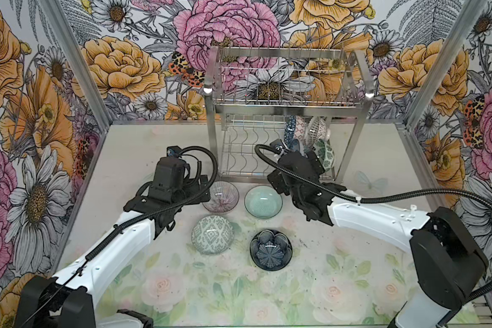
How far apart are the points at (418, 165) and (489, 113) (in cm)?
30.1
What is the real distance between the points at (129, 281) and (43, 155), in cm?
41.7
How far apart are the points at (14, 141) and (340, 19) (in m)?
0.95
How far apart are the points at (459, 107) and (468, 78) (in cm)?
9.1
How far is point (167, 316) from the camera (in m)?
0.80
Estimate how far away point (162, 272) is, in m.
0.87
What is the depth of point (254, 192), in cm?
98.5
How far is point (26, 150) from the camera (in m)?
0.81
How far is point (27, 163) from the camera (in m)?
0.81
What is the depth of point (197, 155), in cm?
72.3
